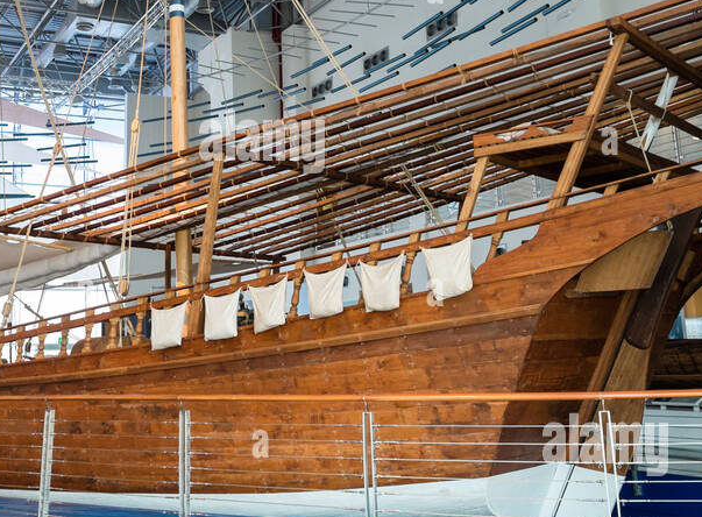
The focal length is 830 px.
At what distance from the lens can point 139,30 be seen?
14.8 metres

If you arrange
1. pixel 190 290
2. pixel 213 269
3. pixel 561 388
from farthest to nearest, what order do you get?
pixel 213 269 → pixel 190 290 → pixel 561 388

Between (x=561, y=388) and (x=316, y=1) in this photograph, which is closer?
(x=561, y=388)

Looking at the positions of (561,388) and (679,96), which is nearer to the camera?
(561,388)

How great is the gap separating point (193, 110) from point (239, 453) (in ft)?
39.2

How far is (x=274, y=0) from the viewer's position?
14973 mm

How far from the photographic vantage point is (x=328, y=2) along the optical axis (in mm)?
14364

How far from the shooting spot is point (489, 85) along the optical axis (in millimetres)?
5402

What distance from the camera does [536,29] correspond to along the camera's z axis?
10326mm

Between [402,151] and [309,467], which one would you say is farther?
[402,151]

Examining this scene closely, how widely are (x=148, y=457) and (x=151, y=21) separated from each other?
10.5 m

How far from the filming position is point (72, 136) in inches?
724

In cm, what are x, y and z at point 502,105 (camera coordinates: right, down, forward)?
(101, -105, 573)

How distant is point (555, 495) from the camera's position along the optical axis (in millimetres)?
4963

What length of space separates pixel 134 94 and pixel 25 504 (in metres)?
13.1

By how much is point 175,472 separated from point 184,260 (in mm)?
2235

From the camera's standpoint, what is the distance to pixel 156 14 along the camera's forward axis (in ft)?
48.2

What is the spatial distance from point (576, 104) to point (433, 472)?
9.24ft

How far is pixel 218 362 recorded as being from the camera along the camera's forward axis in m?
5.78

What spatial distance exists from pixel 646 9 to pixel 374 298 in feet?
7.27

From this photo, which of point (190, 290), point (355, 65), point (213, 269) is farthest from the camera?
point (355, 65)

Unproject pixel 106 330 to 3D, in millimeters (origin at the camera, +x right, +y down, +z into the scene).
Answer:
(-2213, 644, 7388)

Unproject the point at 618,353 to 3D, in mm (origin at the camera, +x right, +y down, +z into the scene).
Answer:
(1624, 570, 5402)
